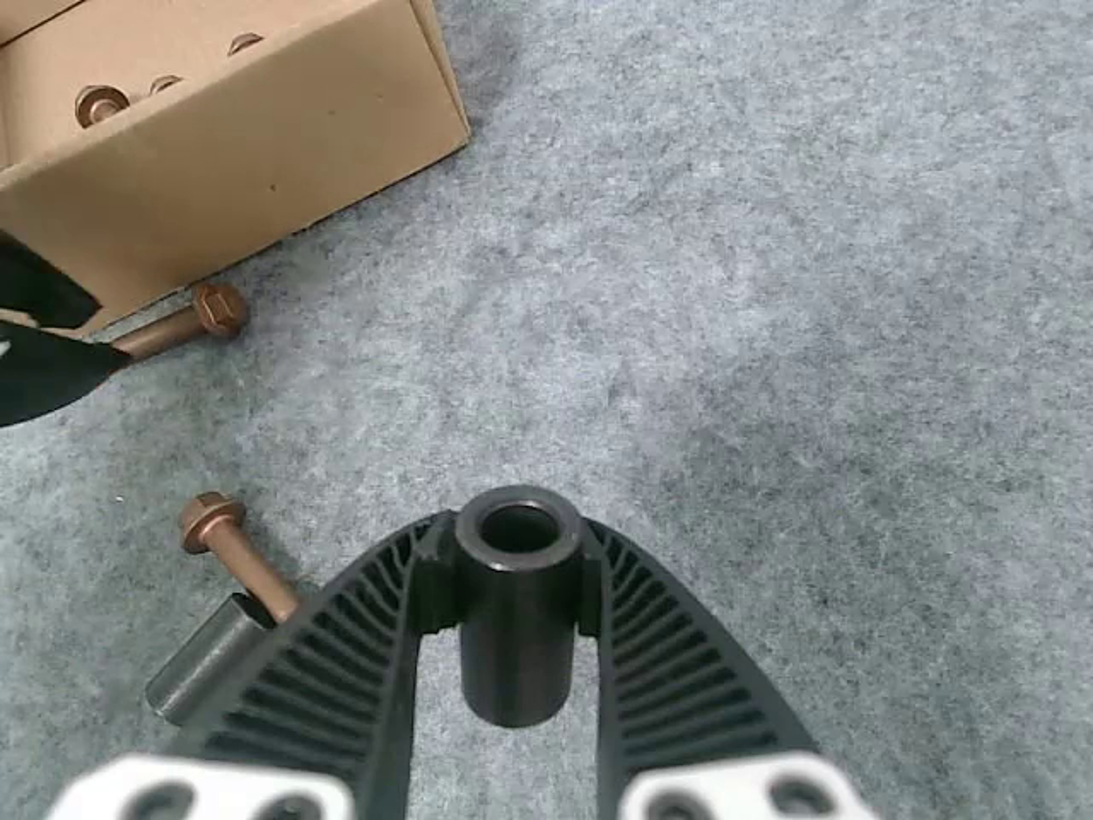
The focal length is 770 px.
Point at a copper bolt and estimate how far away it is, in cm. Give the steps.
Position in the image: (210, 520)
Edges: (186, 505), (291, 588)
Size in pixels = √((291 − 186)² + (588 − 505)²) = 134 px
Physical size ≈ 4.0 cm
Depth = focal length × physical size ÷ size in pixels = 770 × 4.0 ÷ 134 = 23.0 cm
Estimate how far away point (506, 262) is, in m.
0.260
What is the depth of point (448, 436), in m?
0.240
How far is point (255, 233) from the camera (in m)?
0.274
